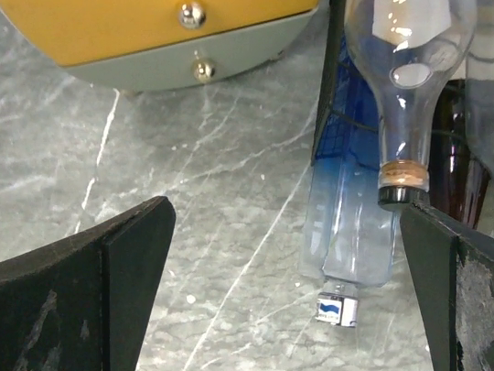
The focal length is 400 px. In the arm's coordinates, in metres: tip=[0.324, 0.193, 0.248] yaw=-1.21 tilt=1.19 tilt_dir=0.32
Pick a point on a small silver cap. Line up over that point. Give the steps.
Small silver cap: at (336, 307)
Where the gripper would land: (275, 257)
Gap right in the image ≈ 0.046 m
Gap up in the image ≈ -0.042 m
Image right, in the arm's axes = (cos(yaw), sin(yaw)) = (cos(-1.21), sin(-1.21)) = (0.353, -0.936)
Image up, in the arm's axes = (-sin(yaw), cos(yaw)) = (0.936, 0.353)
Move = gap right · image right + gap up · image up = 0.046 · (0.353, -0.936) + (-0.042) · (0.936, 0.353) = (-0.023, -0.058) m
Goal = tip + move = (0.324, 0.193) + (-0.023, -0.058) = (0.301, 0.135) m
Length of the move = √((-0.023)² + (-0.058)²) = 0.062 m
Already lined up (within 0.02 m)? 0.062 ≥ 0.02, so no
